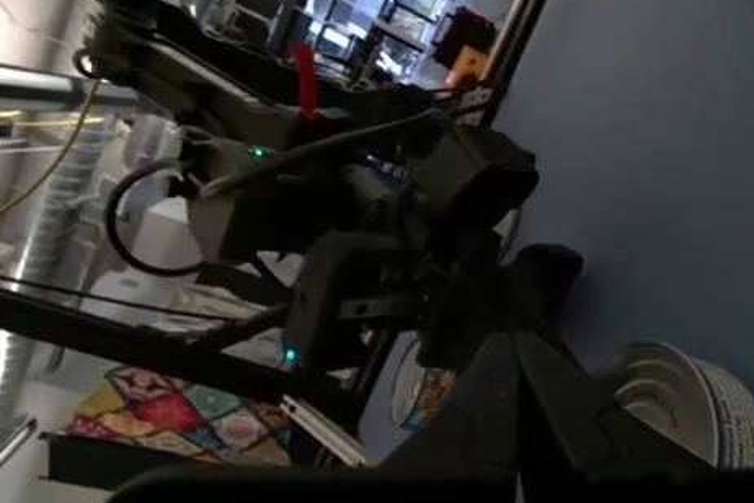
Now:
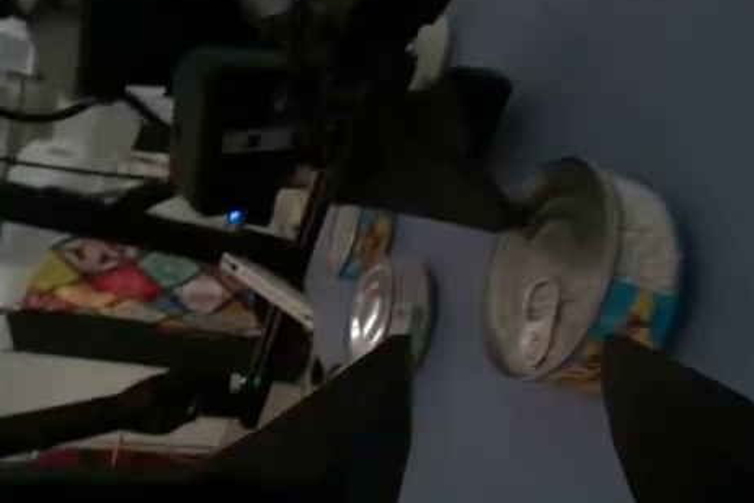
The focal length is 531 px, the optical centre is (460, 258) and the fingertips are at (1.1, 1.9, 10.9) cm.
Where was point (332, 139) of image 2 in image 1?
[425, 308]
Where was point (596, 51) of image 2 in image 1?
[664, 237]
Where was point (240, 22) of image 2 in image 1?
[354, 204]
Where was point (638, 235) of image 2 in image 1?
[736, 427]
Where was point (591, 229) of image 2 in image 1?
[684, 417]
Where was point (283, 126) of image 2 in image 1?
[389, 297]
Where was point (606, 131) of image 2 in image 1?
[679, 310]
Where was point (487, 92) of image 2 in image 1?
[559, 265]
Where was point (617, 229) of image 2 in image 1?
[716, 421]
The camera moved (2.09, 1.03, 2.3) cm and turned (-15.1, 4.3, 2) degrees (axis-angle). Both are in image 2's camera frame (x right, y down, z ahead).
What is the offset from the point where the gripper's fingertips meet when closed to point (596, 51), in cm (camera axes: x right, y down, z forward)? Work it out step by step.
Match in image 1: (664, 237)
Lens distortion: small
Without the rotation = (664, 237) rotated by (15.1, -4.3, -2) degrees = (624, 88)
Disparity in y = 88 - 51 = 37 px
Pixels from centre = 88 - 258 = -170 px
Depth = (focal length * move down - pixels from centre * move ahead) / disparity = (531 * 1.03 - (-170) * 2.3) / 37 = (546.93 - (-391)) / 37 = 937.93 / 37 = 25.3 cm
Right of the camera = (x - centre x) * depth / focal length = (596 - 460) * 25.3 / 531 = 6.5 cm
Down from the camera = (y - centre y) * depth / focal length = (51 - 258) * 25.3 / 531 = -9.9 cm
Offset = (right, down, depth) - fingertips = (6.5, -9.9, 25.3) - (1.1, 1.9, 10.9) = (5.4, -11.8, 14.4) cm
Between the fingers? no
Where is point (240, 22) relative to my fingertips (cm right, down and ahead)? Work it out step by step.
Match in image 1: (354, 204)
Lens distortion: small
Without the rotation = (354, 204) rotated by (15.1, -4.3, -2) degrees = (299, 58)
Disparity in x = 299 - 240 = 59 px
Pixels from centre = 299 - 460 = -161 px
Depth = (focal length * move right - pixels from centre * move ahead) / disparity = (531 * 2.09 - (-161) * 2.3) / 59 = (1109.79 - (-370.3)) / 59 = 1480.09 / 59 = 25.1 cm
Right of the camera ~ -10.5 cm
Down from the camera ~ -11.3 cm
Offset = (right, down, depth) - fingertips = (-10.5, -11.3, 25.1) - (1.1, 1.9, 10.9) = (-11.6, -13.2, 14.2) cm
Between the fingers? no
